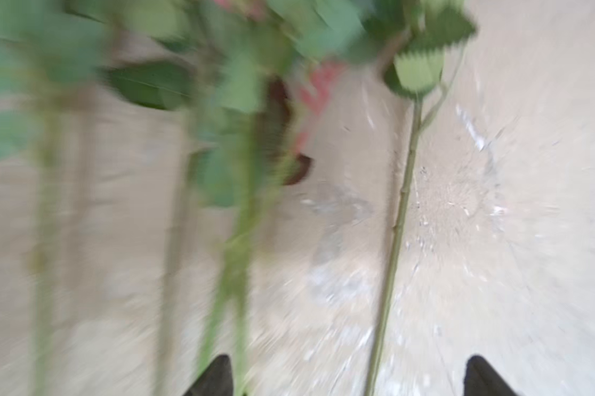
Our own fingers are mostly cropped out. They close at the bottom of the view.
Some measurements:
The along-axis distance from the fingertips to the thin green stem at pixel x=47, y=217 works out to 10.9 cm.
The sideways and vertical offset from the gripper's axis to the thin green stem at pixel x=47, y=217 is 17.1 cm to the left and 2.4 cm down.
